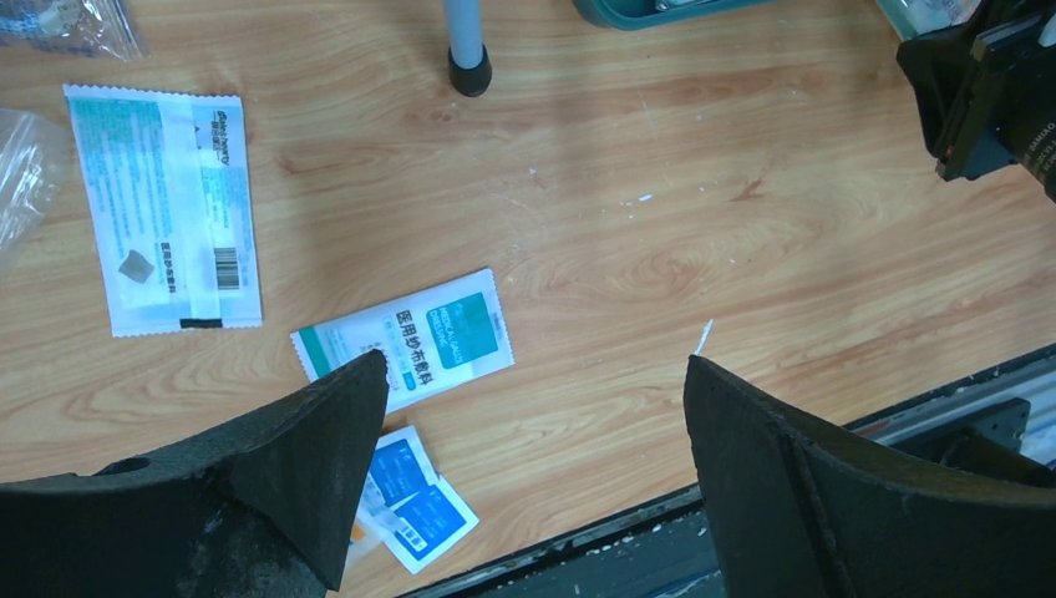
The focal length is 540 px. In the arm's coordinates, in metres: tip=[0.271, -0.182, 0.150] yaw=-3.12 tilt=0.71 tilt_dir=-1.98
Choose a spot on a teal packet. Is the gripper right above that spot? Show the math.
Teal packet: pixel (437, 329)
Going straight down, the gripper lands at: (439, 270)
Error right in the image ~ -0.002 m
Error up in the image ~ -0.031 m
Image right, in the arm's axes = (cos(yaw), sin(yaw)) = (cos(-3.12), sin(-3.12)) = (-1.000, -0.022)
Image up, in the arm's axes = (-sin(yaw), cos(yaw)) = (0.022, -1.000)
Move = error right * image right + error up * image up = -0.002 * (-1.000, -0.022) + (-0.031) * (0.022, -1.000) = (0.001, 0.031) m
Target = tip + move = (0.271, -0.182) + (0.001, 0.031) = (0.272, -0.151) m
Length of the move = sqrt(0.001**2 + 0.031**2) = 0.031 m
Lined up (within 0.02 m)? 0.031 >= 0.02, so no
